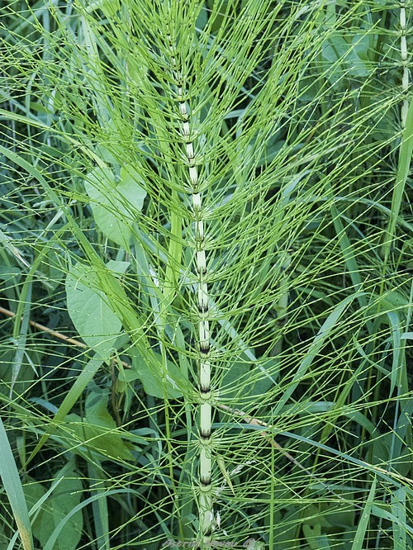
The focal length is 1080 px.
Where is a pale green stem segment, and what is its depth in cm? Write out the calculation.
Location: (201, 307)
Opposite edges: (168, 35), (209, 538)
Size in pixels = √((209 − 168)² + (538 − 35)²) = 505 px
Real size ≈ 48.8 cm
Distance from the camera = focal length × real size / size in pixels = 1080 × 48.8 / 505 = 104.4 cm
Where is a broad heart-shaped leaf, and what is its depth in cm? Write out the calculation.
Location: (91, 310)
Opposite edges: (73, 266), (107, 357)
Size in pixels = √((107 − 73)² + (357 − 266)²) = 97 px
Real size ≈ 9.7 cm
Distance from the camera = focal length × real size / size in pixels = 1080 × 9.7 / 97 = 108.0 cm
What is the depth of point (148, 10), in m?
0.956
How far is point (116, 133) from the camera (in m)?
0.957
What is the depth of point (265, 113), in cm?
98.0
